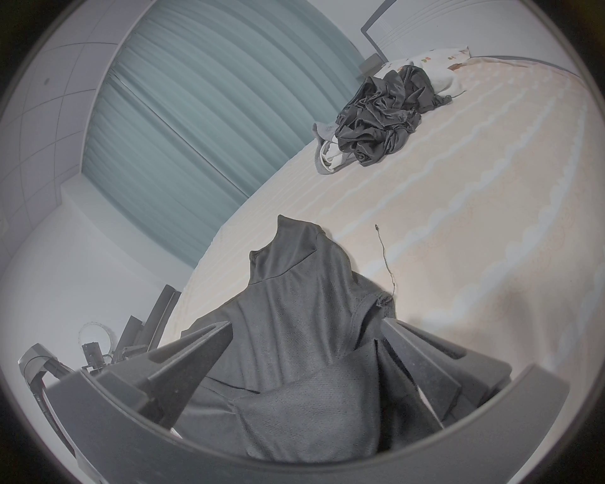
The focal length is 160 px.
**Question:** distance the spot at 432,352 and the spot at 294,267
[A] 21 centimetres [B] 14 centimetres
**Answer:** A

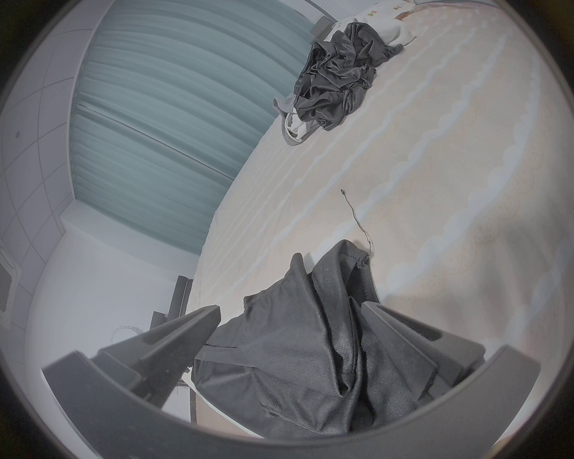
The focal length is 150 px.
**Question:** distance the spot at 144,245 and the spot at 260,152
[A] 250 centimetres [B] 91 centimetres [C] 150 centimetres
**Answer:** A

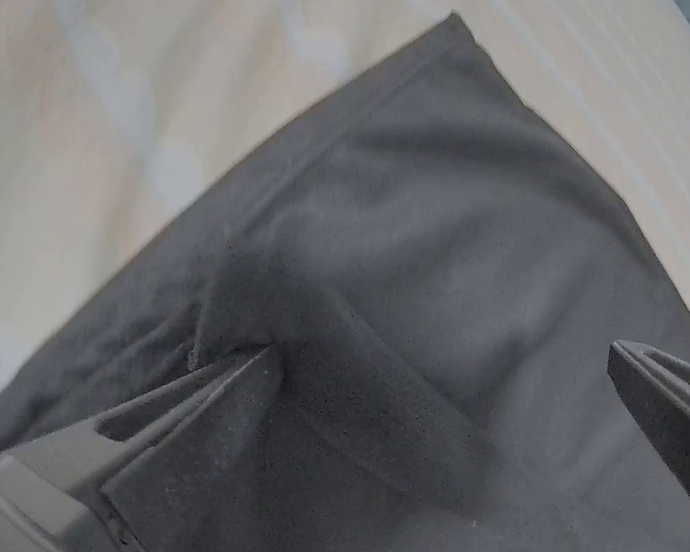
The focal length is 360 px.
**Question:** distance the spot at 277,232 and the spot at 550,211
[A] 7 centimetres [B] 13 centimetres
**Answer:** B

